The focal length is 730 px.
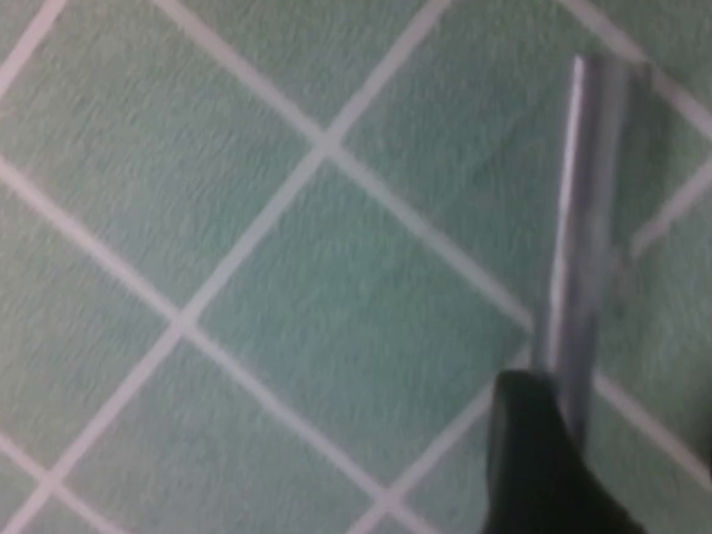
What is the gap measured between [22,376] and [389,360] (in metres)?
0.069

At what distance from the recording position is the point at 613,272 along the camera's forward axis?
0.408 feet

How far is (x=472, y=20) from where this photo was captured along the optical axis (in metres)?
0.122

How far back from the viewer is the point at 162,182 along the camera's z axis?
0.131 meters

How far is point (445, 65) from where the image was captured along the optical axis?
0.406ft

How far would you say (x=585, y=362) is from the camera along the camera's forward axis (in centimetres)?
12.4

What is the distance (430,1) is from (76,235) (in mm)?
74

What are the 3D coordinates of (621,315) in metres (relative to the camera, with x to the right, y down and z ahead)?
(0.045, 0.008, 0.126)

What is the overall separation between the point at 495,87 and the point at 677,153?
3.1 centimetres

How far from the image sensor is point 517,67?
0.123m

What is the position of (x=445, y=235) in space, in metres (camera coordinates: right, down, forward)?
(0.016, -0.005, 0.128)

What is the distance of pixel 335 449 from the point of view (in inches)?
5.35

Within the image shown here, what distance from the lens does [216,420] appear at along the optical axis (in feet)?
0.448

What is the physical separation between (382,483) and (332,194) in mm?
54

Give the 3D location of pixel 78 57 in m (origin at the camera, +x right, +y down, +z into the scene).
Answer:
(-0.049, -0.037, 0.130)

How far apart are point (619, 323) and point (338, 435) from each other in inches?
2.11

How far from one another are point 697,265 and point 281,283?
0.071 metres

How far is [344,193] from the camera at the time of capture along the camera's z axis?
12.8cm
